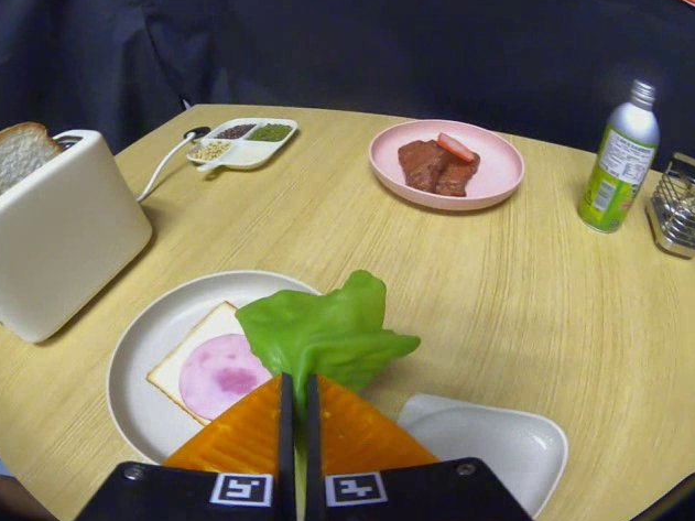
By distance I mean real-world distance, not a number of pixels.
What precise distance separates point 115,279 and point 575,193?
0.563 m

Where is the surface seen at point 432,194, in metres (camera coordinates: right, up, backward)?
(0.089, 0.077, -0.364)

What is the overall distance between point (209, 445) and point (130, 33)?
1154 millimetres

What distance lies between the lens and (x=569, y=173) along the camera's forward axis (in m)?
0.414

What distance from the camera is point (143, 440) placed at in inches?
7.73

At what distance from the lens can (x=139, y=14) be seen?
2.203 ft

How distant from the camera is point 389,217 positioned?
392 mm

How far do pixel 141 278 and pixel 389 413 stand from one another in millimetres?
295

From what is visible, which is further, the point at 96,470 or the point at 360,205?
the point at 360,205

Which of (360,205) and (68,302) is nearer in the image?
(68,302)

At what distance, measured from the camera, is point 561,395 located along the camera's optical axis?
229 mm

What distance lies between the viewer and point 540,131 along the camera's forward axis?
0.537m

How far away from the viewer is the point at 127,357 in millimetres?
245

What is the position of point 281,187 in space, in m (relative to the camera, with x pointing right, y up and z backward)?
(-0.084, 0.107, -0.450)

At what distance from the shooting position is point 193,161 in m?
0.523

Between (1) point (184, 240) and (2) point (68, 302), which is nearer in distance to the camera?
(2) point (68, 302)

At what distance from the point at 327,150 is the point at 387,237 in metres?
0.221

